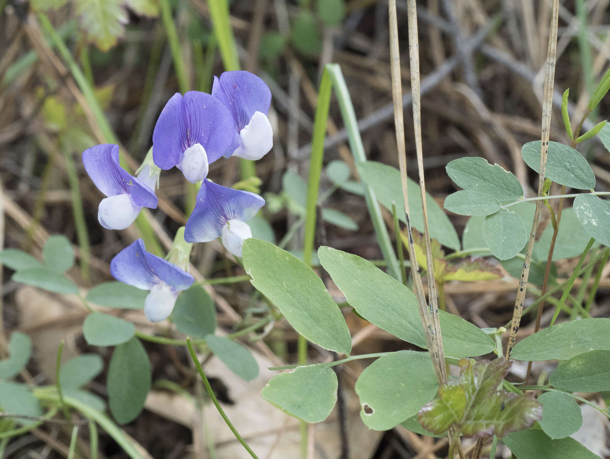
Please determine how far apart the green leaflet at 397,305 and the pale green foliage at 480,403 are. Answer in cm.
~2.6 cm

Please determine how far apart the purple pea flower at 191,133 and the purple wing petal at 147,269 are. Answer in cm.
~3.2 cm

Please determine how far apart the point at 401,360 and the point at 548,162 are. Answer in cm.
~5.4 cm

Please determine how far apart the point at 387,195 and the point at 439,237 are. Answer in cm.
~1.7 cm

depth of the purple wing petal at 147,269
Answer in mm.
~163 mm

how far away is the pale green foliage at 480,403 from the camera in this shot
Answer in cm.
~13.7 cm

